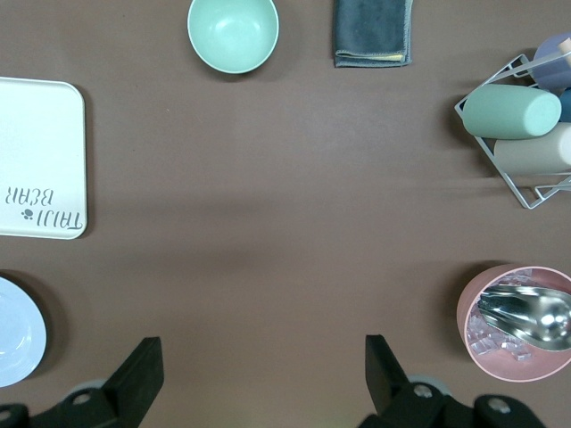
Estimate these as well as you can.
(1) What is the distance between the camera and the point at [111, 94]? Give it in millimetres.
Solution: roughly 571 mm
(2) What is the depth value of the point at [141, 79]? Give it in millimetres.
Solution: roughly 567 mm
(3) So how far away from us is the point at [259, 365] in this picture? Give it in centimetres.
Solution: roughly 65.1 cm
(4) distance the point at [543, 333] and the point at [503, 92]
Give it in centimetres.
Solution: roughly 39.4 cm
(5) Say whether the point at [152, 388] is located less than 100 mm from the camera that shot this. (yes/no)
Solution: no
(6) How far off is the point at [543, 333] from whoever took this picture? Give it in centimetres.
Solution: roughly 56.1 cm
